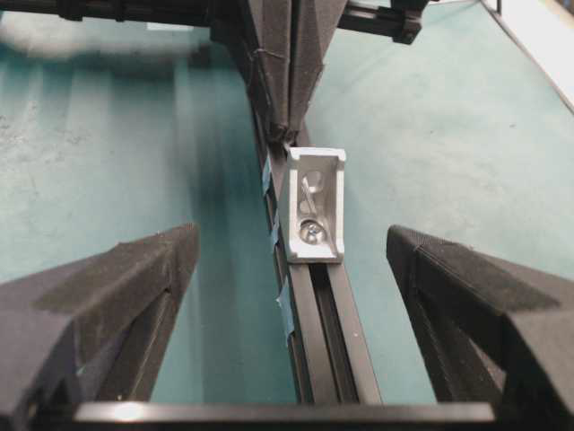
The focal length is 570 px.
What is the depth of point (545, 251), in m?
0.26
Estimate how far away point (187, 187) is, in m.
0.26
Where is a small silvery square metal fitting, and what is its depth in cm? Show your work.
Position in the image: (314, 181)
Endpoints: (311, 263), (313, 148)
Apparent size = √((313 - 311)² + (263 - 148)²) = 115 px
True size ≈ 3.8 cm
Depth = focal length · true size / apparent size = 570 · 3.8 / 115 = 18.8 cm
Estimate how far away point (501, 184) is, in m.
0.29
